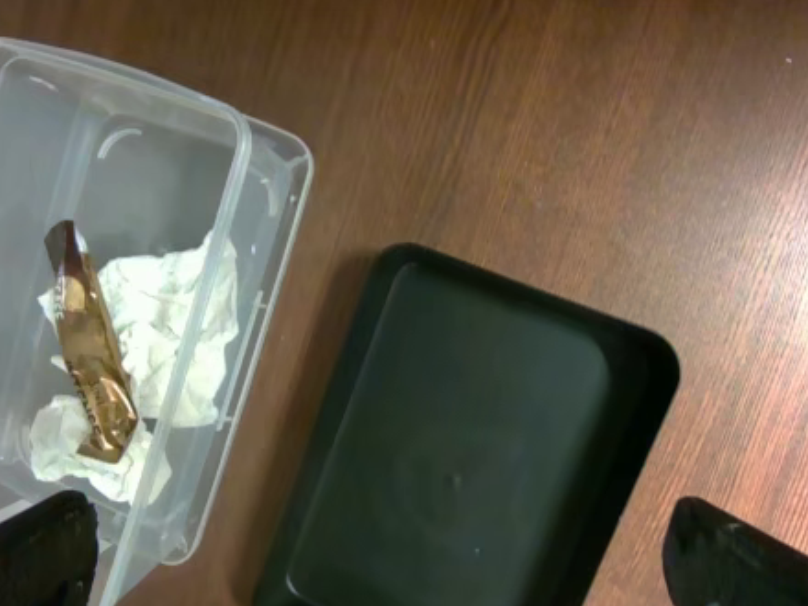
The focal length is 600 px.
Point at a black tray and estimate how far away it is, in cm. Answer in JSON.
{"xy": [498, 397], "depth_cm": 38.4}
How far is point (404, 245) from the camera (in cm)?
36.9
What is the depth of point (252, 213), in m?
0.363
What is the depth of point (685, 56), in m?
0.357
